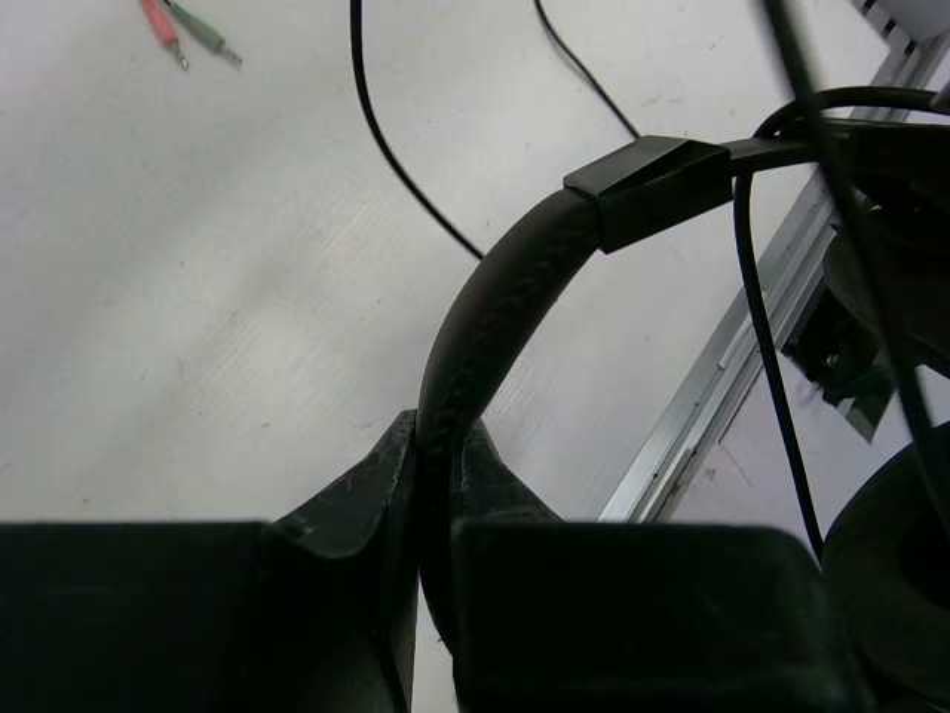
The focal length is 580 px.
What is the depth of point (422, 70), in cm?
37.8
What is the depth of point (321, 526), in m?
0.077
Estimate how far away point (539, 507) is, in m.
0.086
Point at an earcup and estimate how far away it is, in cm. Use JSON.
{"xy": [885, 563], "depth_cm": 14.8}
